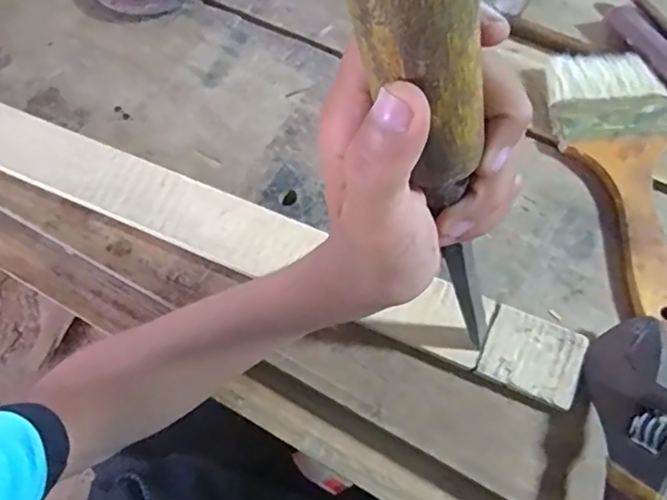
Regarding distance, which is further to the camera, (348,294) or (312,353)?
(312,353)

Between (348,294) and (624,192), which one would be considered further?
(624,192)

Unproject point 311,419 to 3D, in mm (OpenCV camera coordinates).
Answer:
(-13, 96, 324)

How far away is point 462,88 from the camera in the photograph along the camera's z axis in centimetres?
14.7

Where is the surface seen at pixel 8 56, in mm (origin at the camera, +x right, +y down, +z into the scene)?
(-233, -139, 402)

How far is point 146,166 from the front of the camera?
13.91 inches

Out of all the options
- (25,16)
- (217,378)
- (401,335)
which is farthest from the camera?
(25,16)

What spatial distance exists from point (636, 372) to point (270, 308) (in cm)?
18.2

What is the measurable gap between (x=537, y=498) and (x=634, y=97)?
24.7cm

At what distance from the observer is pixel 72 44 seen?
40.5 cm

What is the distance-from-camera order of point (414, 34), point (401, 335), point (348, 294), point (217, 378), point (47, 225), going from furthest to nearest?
point (47, 225) → point (401, 335) → point (217, 378) → point (348, 294) → point (414, 34)

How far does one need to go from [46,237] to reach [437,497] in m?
0.28

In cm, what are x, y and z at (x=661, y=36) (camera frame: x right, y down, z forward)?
(20.9, -13.7, 36.8)

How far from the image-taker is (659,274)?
32.0 centimetres

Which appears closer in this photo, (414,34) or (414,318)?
(414,34)

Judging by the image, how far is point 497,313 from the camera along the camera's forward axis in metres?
0.31

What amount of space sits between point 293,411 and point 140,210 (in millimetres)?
151

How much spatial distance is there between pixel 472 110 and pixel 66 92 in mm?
330

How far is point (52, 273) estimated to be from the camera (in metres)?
0.36

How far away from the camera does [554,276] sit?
1.092 feet

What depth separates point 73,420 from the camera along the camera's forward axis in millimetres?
283

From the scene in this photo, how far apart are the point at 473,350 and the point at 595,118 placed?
168 millimetres

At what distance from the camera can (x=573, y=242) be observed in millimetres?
341
